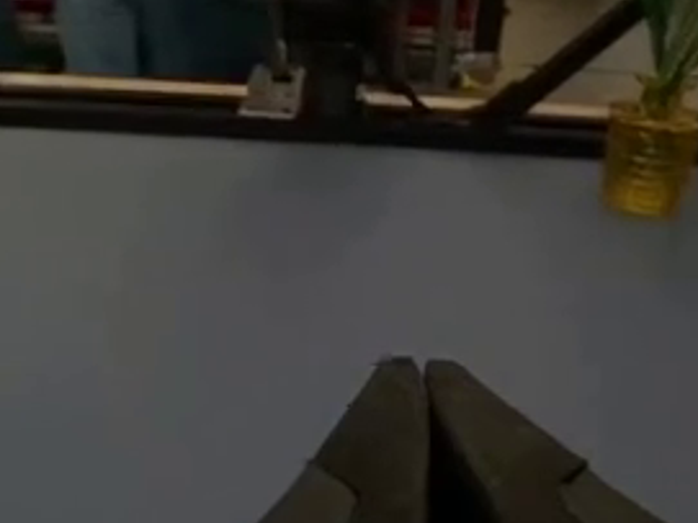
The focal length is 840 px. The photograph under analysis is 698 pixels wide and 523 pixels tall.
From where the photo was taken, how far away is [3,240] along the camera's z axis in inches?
21.10

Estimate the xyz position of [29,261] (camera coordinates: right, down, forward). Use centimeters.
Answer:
(-19.6, 0.0, 51.2)

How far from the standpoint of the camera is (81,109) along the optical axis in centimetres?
74.8

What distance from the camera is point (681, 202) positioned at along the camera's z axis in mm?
663

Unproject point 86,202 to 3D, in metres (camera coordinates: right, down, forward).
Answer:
(-0.189, -0.043, 0.601)

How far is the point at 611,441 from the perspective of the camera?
385 mm

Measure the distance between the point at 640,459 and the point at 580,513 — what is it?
1.102 ft

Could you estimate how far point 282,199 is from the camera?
628mm

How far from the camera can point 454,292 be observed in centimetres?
51.1

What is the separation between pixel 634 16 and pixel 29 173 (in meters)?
0.513

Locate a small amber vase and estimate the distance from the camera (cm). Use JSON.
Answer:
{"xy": [655, 163], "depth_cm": 64.0}

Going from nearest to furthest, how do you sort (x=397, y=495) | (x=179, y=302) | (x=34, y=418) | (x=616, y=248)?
1. (x=397, y=495)
2. (x=34, y=418)
3. (x=179, y=302)
4. (x=616, y=248)

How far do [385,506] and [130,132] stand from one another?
2.361 ft

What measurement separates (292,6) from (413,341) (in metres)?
0.368

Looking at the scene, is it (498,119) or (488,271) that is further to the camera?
(498,119)

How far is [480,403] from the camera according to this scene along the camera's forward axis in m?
0.091

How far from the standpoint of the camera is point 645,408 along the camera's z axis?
1.347 feet

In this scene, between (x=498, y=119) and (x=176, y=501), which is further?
(x=498, y=119)
